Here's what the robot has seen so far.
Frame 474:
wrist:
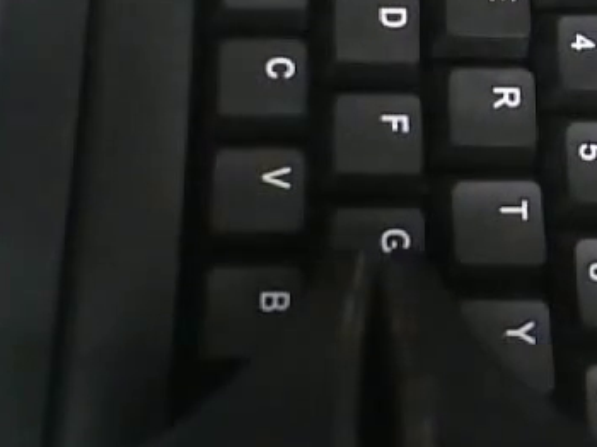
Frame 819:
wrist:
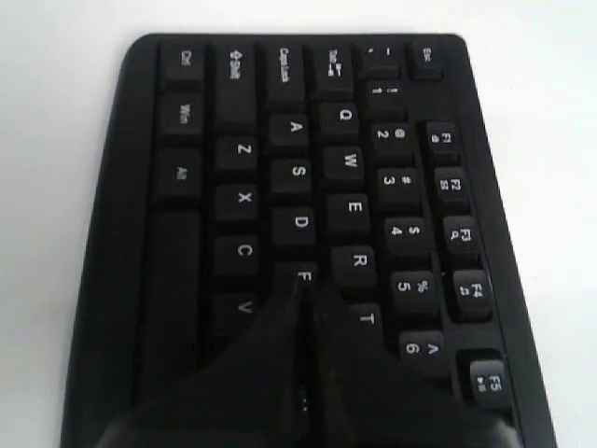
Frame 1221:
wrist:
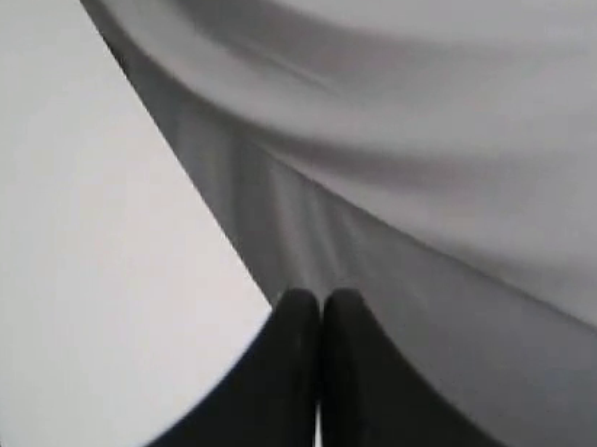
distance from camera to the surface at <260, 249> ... 1563 millimeters
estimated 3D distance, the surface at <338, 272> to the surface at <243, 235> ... 268 millimeters
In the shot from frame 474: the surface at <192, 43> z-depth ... 139 millimeters
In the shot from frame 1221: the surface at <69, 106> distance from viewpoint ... 909 millimeters
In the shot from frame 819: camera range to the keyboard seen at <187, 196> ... 154 millimeters
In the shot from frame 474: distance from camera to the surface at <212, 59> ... 139 millimeters
